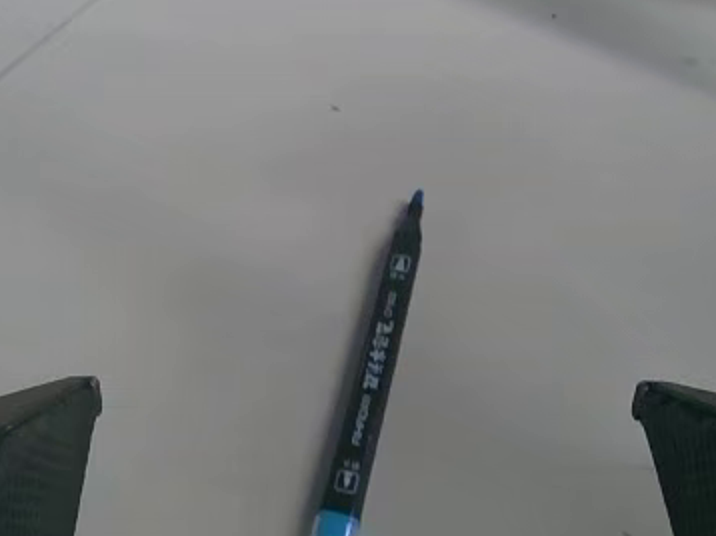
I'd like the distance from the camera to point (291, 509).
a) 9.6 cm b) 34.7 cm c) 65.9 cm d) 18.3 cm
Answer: d)
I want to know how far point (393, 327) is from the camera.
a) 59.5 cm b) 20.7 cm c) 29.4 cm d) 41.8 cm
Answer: b)
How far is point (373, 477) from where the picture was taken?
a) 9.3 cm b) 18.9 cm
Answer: b)
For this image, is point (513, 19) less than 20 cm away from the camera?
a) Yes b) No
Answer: b)
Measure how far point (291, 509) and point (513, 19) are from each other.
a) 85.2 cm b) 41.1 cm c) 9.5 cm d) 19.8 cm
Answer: d)
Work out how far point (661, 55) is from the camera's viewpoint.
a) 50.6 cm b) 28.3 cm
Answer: b)
